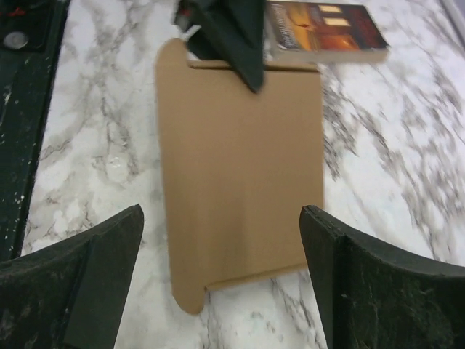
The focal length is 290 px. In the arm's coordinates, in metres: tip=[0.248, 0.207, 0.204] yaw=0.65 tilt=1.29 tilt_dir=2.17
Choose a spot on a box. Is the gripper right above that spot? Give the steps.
Box: at (243, 150)
Spot straight below the gripper: (205, 246)
Gap right in the picture ≈ 0.029 m
Gap up in the picture ≈ 0.077 m
Picture right, in the arm's axes = (cos(yaw), sin(yaw)) = (cos(0.65), sin(0.65)) = (0.796, 0.605)
Picture up, in the arm's axes = (-sin(yaw), cos(yaw)) = (-0.605, 0.796)
Move = gap right × picture right + gap up × picture up = 0.029 × (0.796, 0.605) + 0.077 × (-0.605, 0.796) = (-0.024, 0.079) m
Goal = tip + move = (0.248, 0.207) + (-0.024, 0.079) = (0.224, 0.286) m
Length of the move = √((-0.024)² + 0.079²) = 0.083 m
Lined up (within 0.02 m)? 0.083 ≥ 0.02, so no
